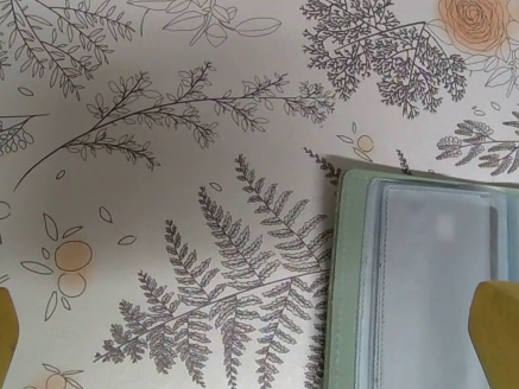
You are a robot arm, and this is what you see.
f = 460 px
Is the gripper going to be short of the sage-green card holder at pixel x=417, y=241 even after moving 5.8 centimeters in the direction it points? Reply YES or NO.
YES.
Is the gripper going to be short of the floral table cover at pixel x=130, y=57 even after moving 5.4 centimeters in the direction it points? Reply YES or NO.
YES.
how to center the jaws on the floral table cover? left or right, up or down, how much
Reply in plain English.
I'd say 4.4 centimeters to the left and 2.0 centimeters up.
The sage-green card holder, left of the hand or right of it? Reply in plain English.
Right, no doubt.
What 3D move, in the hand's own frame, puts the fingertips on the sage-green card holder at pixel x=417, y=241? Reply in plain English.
The fingertips will meet the sage-green card holder at pixel x=417, y=241 after a gripper-frame move of 7.2 centimeters to the right, 4.9 centimeters down and 8.1 centimeters forward.
